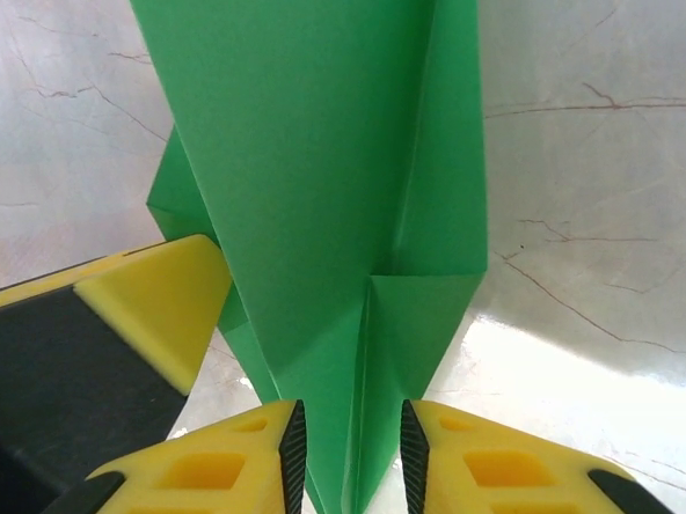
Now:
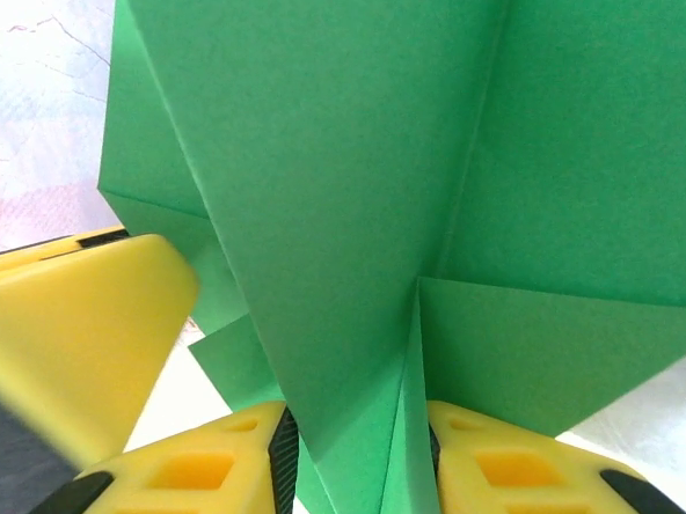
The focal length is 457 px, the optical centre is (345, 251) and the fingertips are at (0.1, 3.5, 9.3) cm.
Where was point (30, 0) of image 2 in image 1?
[74, 72]
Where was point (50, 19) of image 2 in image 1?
[90, 87]
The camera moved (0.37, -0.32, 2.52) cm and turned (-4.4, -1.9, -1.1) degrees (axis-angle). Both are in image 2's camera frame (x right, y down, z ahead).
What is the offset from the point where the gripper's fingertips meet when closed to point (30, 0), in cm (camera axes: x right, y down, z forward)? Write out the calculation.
In image 1: (74, 72)
Lens distortion: small
With the camera's turn undone = (74, 72) rotated by (4.4, 1.9, 1.1) degrees = (89, 29)
Disparity in x = 89 - 30 = 59 px
Pixels from centre = 89 - 345 = -256 px
Depth = (focal length * move right - pixels from centre * move ahead) / disparity = (457 * 0.37 - (-256) * 2.52) / 59 = (169.09 - (-645.12)) / 59 = 814.21 / 59 = 13.8 cm
Right of the camera = (x - centre x) * depth / focal length = (30 - 345) * 13.8 / 457 = -9.5 cm
Down from the camera = (y - centre y) * depth / focal length = (0 - 251) * 13.8 / 457 = -7.6 cm
Offset = (right, down, depth) - fingertips = (-9.5, -7.6, 13.8) - (0.1, 3.5, 9.3) = (-9.6, -11.1, 4.5) cm
If I closed now, would that point be between the fingertips? no
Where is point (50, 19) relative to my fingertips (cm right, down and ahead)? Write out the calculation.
In image 1: (90, 87)
Lens distortion: small
With the camera's turn undone = (90, 87) rotated by (4.4, 1.9, 1.1) degrees = (105, 45)
Disparity in x = 105 - 50 = 55 px
Pixels from centre = 105 - 345 = -240 px
Depth = (focal length * move right - pixels from centre * move ahead) / disparity = (457 * 0.37 - (-240) * 2.52) / 55 = (169.09 - (-604.8)) / 55 = 773.89 / 55 = 14.1 cm
Right of the camera: about -9.2 cm
Down from the camera: about -7.3 cm
Offset = (right, down, depth) - fingertips = (-9.2, -7.3, 14.1) - (0.1, 3.5, 9.3) = (-9.3, -10.8, 4.8) cm
If I closed now, would that point be between the fingertips? no
